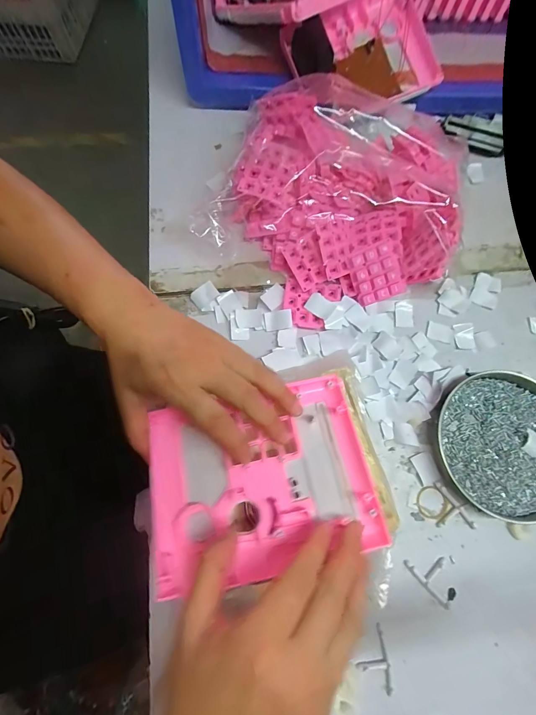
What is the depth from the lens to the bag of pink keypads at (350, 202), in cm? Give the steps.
Edge pixels: (321, 74), (321, 329)
Actual span parallel to the image plane ~ 26.9 cm
Span in the image = 329 - 74 = 255 px
Focal length ~ 330 px
Distance = focal length * actual span / span in the image = 330 * 26.9 / 255 = 34.8 cm
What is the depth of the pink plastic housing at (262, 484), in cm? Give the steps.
Edge pixels: (150, 520), (371, 474)
Actual span parallel to the image plane ~ 17.5 cm
Span in the image = sqrt((371 - 150)**2 + (520 - 474)**2) = 226 px
Distance = focal length * actual span / span in the image = 330 * 17.5 / 226 = 25.6 cm
